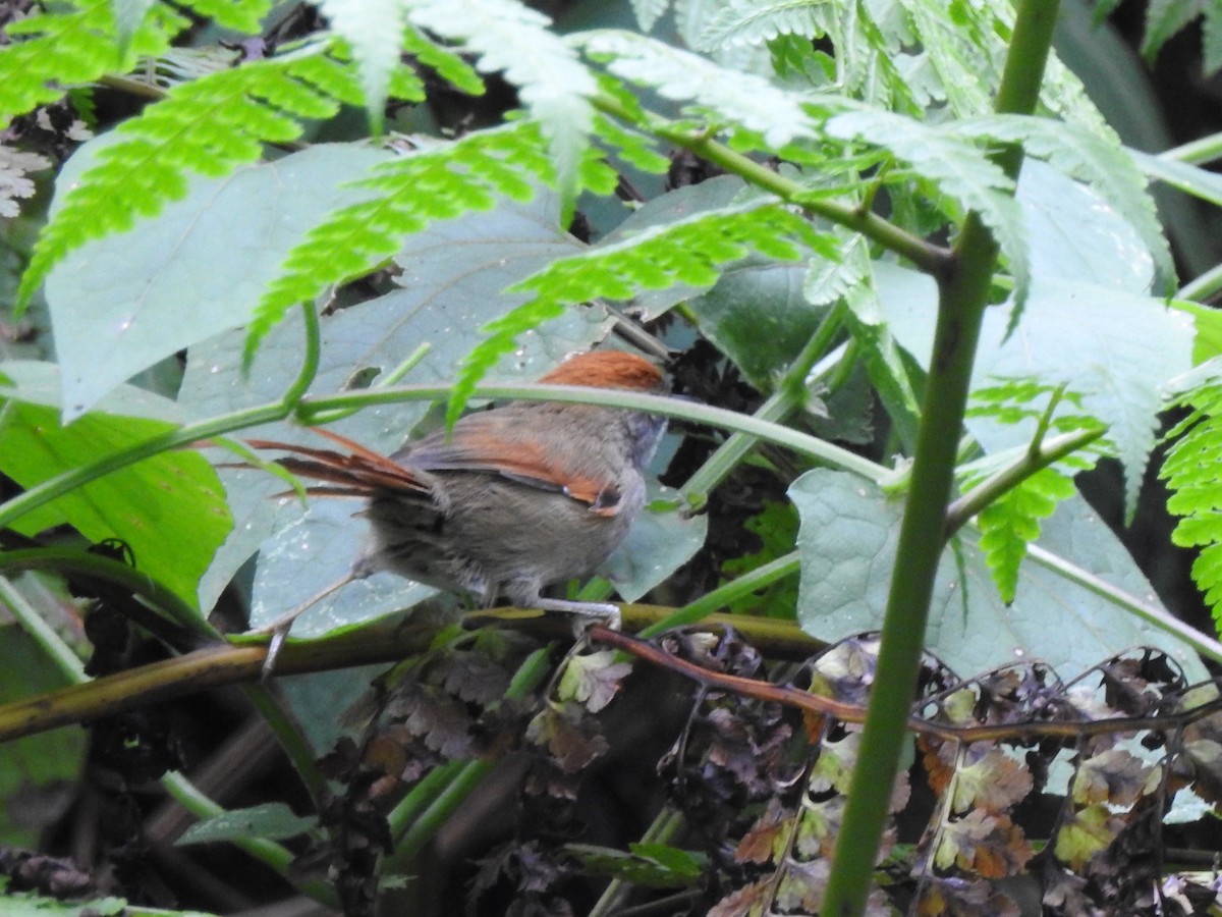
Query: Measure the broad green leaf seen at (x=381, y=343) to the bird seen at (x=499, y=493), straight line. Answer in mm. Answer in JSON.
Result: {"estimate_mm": 61}
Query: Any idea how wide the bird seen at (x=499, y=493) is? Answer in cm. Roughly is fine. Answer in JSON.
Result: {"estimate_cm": 4}
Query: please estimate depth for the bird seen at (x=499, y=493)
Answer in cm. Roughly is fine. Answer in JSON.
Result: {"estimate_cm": 42}
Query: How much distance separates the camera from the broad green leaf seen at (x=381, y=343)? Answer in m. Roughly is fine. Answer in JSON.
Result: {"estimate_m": 0.37}
